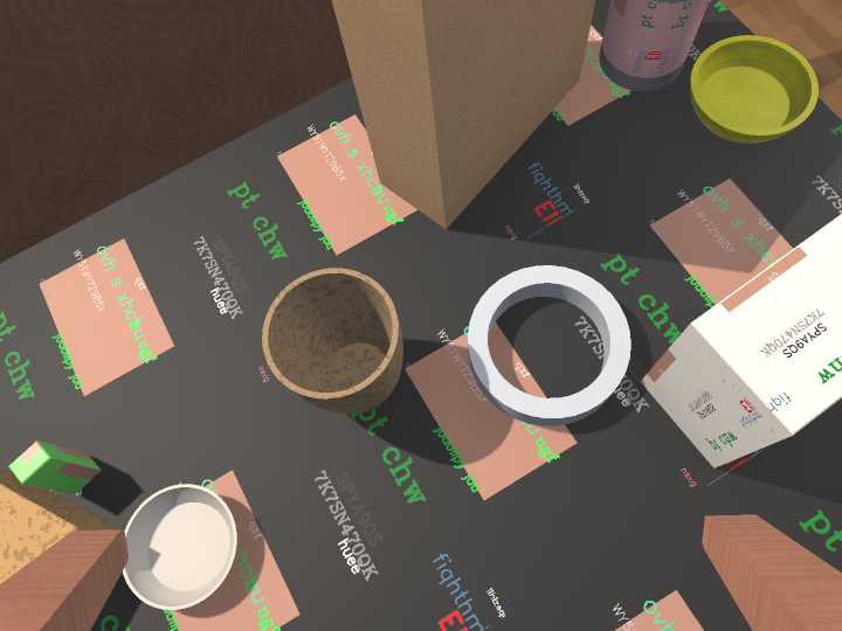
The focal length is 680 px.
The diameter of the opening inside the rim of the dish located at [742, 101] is 7.7 cm.
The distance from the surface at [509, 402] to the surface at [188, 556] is 21.8 cm.
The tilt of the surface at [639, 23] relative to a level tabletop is 90 deg.
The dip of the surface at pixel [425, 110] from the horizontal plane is 90 deg.
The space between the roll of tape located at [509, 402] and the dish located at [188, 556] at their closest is 17.0 cm.
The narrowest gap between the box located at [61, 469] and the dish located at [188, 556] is 4.5 cm.
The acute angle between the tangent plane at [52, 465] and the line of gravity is 1 deg.
